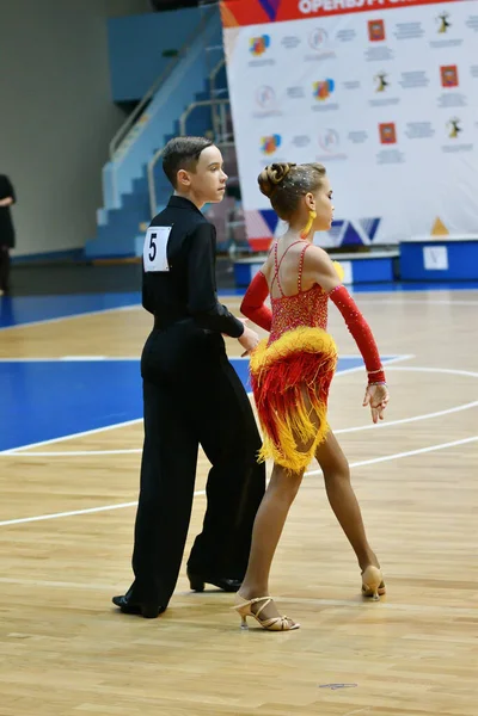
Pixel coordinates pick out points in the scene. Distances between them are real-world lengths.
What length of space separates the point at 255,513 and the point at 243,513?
5 centimetres

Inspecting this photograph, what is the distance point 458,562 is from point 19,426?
14.1 ft

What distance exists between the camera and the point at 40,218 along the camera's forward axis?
25438 mm

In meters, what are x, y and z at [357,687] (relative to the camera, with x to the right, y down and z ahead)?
(0.31, 0.85, 3.78)

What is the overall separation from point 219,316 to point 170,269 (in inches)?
10.2

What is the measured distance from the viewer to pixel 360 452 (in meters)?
7.27

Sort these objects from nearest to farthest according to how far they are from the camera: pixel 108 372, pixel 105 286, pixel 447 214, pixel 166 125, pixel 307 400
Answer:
pixel 307 400 → pixel 108 372 → pixel 447 214 → pixel 105 286 → pixel 166 125

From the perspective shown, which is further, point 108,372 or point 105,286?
point 105,286

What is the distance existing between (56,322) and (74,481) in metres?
8.05

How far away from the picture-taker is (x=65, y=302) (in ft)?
56.2

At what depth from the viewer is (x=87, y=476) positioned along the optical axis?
23.1 feet

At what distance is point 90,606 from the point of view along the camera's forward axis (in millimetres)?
4812

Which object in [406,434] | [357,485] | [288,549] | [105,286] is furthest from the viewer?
[105,286]

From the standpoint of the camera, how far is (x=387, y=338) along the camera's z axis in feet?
38.5

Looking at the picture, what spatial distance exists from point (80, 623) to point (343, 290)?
1330mm

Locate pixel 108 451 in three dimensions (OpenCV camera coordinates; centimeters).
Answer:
(-69, 49, 771)

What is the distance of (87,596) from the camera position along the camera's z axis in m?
4.95

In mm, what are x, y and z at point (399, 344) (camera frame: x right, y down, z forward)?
(1241, -106, 11344)

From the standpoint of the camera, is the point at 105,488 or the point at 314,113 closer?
the point at 105,488

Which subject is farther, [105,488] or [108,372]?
[108,372]

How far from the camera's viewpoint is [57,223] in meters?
25.9

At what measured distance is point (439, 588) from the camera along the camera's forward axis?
15.6 feet

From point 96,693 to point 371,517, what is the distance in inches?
87.2
